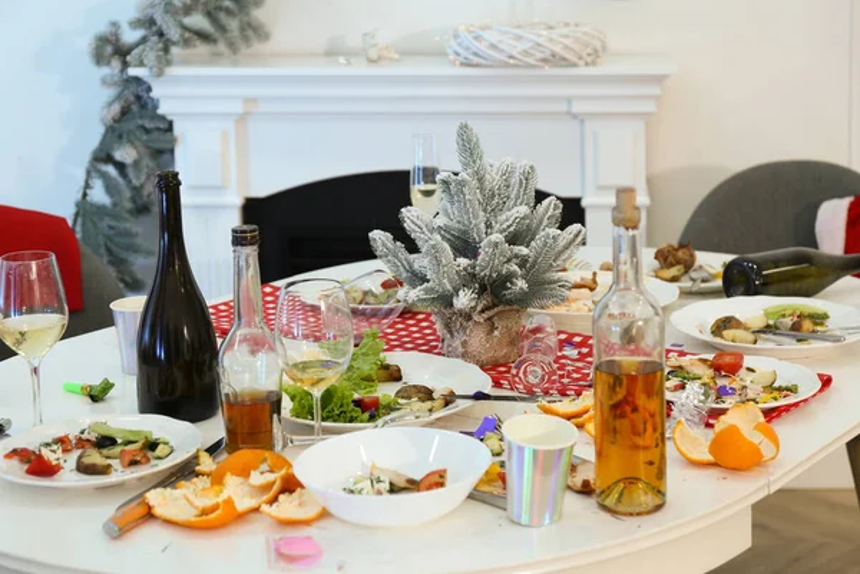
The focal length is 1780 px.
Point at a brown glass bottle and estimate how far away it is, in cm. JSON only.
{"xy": [175, 326], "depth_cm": 209.4}
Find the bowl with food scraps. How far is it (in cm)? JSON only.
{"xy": [393, 474], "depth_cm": 185.5}
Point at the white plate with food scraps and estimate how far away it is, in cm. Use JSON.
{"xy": [417, 376], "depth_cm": 226.4}
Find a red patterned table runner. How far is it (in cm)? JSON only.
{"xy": [429, 340], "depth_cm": 248.7}
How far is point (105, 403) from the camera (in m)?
2.186
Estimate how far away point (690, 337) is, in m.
2.453
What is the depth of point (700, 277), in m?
2.769
